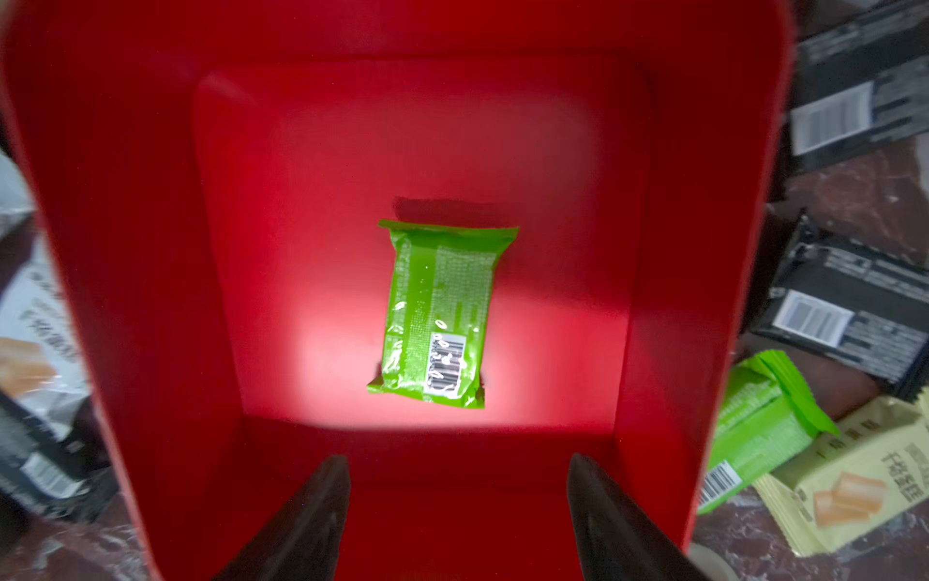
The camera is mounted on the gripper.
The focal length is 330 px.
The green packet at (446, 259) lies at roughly 5.1 in from the camera.
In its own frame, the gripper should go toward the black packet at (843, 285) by 6.0 in to the right and 1.2 in up.
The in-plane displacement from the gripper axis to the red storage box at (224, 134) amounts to 3.8 in to the left and 3.1 in up.
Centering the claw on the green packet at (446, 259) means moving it 0.2 in to the left and 1.5 in up.
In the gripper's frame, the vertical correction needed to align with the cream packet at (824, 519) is 2.9 in down.
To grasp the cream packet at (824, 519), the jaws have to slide right.
